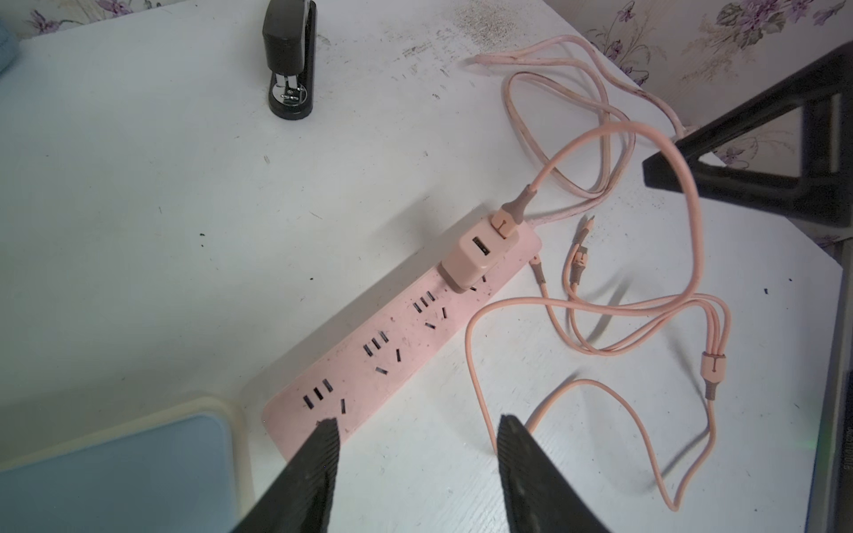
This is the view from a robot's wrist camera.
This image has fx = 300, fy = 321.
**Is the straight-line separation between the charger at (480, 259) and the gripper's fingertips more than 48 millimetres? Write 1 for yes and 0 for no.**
1

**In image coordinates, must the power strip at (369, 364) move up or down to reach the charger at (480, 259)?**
up

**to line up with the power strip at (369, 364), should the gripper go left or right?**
left

